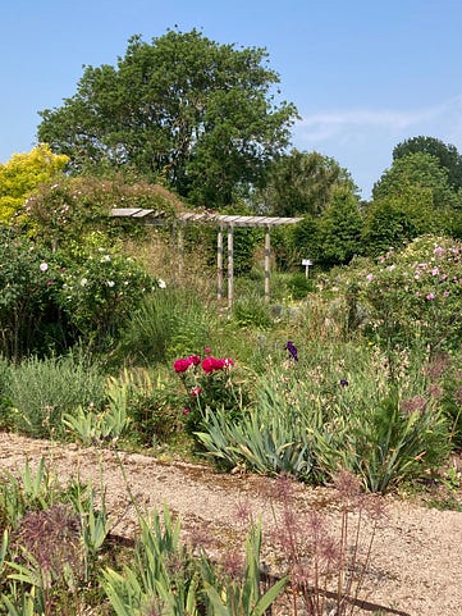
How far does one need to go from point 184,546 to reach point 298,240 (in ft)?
64.8

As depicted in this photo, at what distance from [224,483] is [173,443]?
3.20 feet

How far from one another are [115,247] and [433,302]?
128 inches

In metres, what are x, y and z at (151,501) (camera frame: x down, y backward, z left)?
(0.89, -3.19, 0.37)

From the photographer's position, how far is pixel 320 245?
21185 millimetres

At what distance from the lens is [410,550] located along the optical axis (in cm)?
274

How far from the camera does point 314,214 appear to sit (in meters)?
31.4

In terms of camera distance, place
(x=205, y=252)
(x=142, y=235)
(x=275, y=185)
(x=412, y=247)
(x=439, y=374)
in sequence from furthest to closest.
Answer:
1. (x=275, y=185)
2. (x=205, y=252)
3. (x=142, y=235)
4. (x=412, y=247)
5. (x=439, y=374)

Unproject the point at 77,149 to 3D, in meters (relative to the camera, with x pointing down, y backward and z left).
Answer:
(-6.76, -29.16, 6.54)

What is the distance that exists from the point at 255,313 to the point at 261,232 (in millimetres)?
10001

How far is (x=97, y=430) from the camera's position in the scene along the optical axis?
4.29 meters

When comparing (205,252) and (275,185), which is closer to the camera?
(205,252)

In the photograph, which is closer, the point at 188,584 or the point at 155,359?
the point at 188,584

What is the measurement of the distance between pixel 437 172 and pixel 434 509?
6157 cm

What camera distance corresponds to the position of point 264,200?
33117 mm

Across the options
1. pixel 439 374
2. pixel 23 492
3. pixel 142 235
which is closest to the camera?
pixel 23 492

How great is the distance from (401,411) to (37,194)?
935 centimetres

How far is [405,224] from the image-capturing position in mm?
19791

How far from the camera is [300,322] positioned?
8.15 meters

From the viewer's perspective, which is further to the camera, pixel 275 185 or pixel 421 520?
pixel 275 185

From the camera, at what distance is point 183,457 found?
13.7 ft

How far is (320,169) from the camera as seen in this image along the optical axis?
3116cm

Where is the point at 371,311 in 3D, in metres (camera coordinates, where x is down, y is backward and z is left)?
(0.04, -6.97, -1.42)
